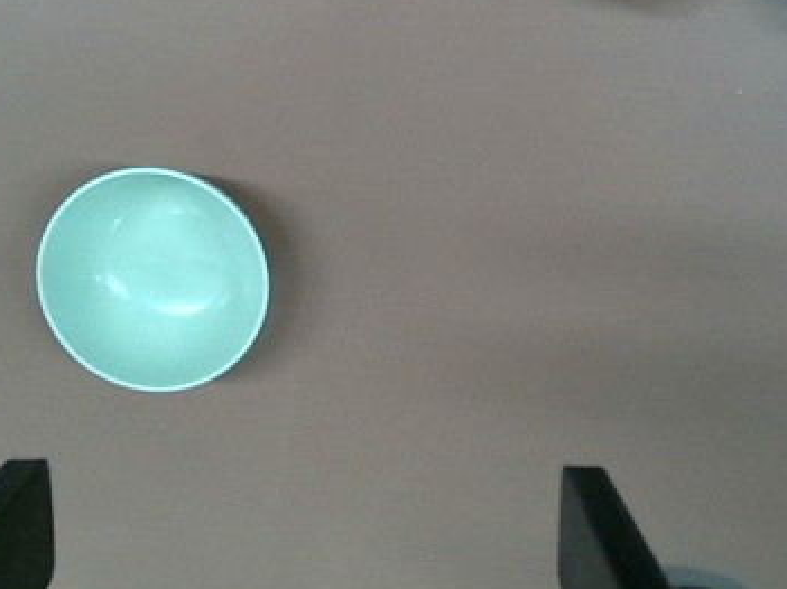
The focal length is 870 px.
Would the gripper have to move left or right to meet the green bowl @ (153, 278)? Left
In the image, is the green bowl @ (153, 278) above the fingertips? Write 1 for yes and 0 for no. 1
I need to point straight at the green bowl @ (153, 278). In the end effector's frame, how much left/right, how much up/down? Left 12.3 centimeters and down 5.4 centimeters
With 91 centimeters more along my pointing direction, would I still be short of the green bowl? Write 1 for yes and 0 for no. 0
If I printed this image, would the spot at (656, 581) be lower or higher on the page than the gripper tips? Lower
